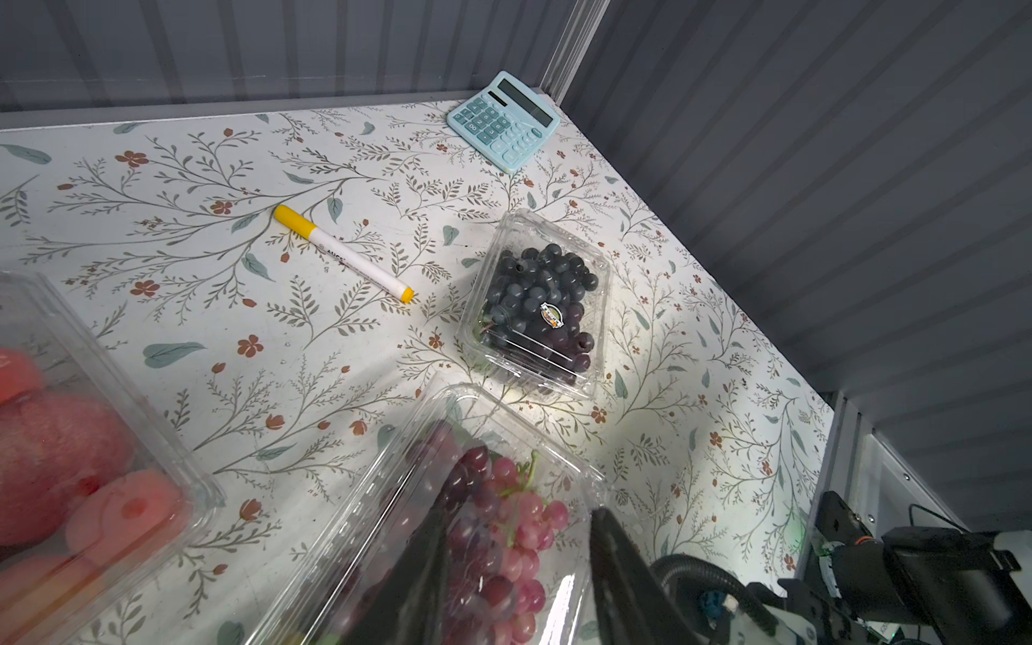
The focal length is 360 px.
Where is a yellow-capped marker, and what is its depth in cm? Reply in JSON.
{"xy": [285, 213], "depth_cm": 32.8}
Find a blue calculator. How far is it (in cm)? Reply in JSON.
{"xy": [507, 122], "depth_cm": 53.6}
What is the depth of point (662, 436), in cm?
40.0
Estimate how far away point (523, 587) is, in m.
0.219
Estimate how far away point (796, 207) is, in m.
0.548
